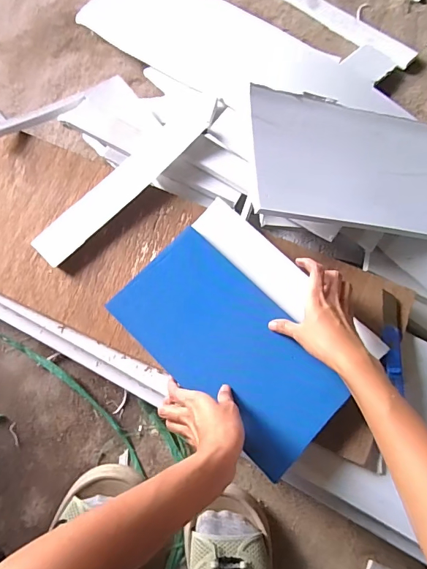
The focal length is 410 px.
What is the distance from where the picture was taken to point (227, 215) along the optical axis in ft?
1.794

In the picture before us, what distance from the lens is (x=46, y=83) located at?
2.479ft

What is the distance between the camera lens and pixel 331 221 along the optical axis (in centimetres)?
54.5

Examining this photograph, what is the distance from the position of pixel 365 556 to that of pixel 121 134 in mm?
660

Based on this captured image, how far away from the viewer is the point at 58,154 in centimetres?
59.6

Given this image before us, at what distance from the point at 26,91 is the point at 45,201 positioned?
31.5cm

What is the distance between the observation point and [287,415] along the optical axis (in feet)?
1.561

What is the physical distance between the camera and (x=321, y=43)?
0.765 m

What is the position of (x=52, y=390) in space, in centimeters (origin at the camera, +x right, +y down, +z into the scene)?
(-22.8, 15.0, 58.6)

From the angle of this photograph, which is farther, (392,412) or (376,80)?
(376,80)

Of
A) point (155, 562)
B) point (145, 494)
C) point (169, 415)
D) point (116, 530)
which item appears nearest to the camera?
point (116, 530)

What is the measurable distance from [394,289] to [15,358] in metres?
0.535

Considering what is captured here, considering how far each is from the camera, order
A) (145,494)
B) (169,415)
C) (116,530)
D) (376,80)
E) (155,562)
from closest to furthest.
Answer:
(116,530) < (145,494) < (169,415) < (155,562) < (376,80)

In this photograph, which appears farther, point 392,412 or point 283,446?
point 283,446

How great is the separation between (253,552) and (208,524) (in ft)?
0.194

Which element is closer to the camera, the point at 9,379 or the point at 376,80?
the point at 9,379

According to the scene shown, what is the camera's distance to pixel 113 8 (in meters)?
0.786

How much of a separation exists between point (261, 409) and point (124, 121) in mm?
462

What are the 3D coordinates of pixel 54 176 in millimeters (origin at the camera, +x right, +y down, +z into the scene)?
(-229, -156, 586)

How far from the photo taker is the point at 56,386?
0.588m

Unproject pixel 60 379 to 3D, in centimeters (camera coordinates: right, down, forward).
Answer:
(-21.3, 13.1, 57.5)

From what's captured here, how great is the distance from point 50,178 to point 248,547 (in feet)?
1.783

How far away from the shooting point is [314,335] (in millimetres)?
435
